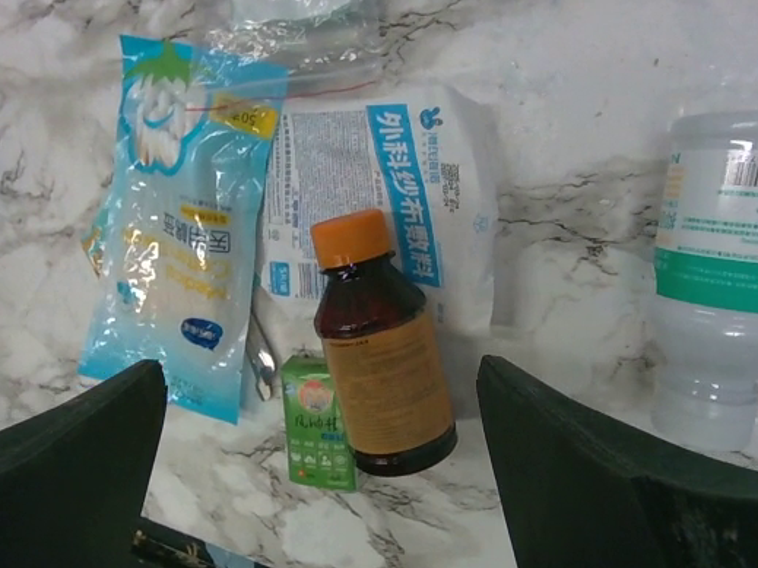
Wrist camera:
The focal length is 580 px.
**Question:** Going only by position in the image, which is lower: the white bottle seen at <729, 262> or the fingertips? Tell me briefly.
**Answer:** The fingertips are lower in the image.

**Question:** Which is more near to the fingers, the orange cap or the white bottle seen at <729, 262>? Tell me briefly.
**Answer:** closer: the orange cap

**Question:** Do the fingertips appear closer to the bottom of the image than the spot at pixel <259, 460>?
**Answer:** No.

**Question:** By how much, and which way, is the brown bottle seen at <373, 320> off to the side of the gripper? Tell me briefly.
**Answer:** From here, 1.7 cm right.

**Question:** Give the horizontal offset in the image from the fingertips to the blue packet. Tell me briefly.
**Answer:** From here, 7.3 cm left.

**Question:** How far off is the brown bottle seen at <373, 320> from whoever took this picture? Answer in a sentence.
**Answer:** Its depth is about 20.6 cm.

